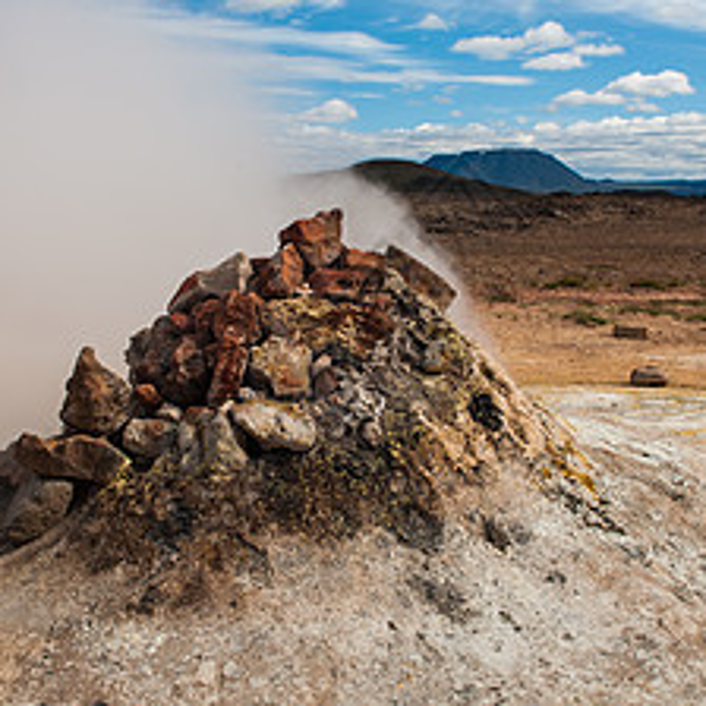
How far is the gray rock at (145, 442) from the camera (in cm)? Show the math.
Edge pixels: (120, 437), (176, 437)
Real size ~ 27.6 cm
Apparent size = 176 - 120 = 56 px
Focal length ~ 930 px
Distance from the camera = focal length * real size / apparent size = 930 * 27.6 / 56 = 458.4 cm
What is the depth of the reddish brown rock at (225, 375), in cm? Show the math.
Edge pixels: (234, 342), (221, 405)
Real size ~ 33.1 cm
Apparent size = sqrt((234 - 221)**2 + (405 - 342)**2) = 64 px
Distance from the camera = focal length * real size / apparent size = 930 * 33.1 / 64 = 481.0 cm
